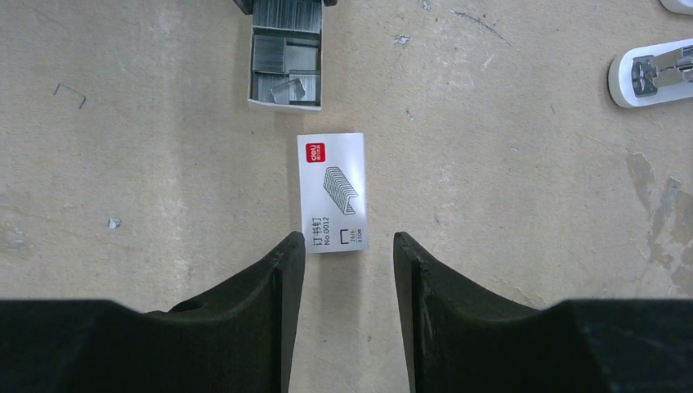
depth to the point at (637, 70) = 18 centimetres.
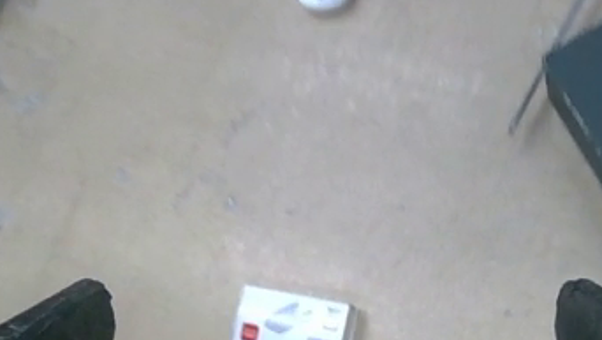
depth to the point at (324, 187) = 39 centimetres.
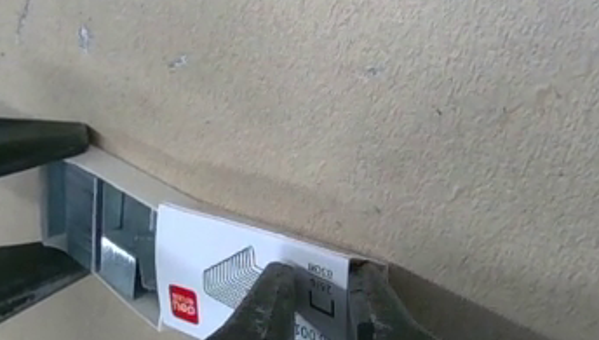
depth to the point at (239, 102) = 17 centimetres.
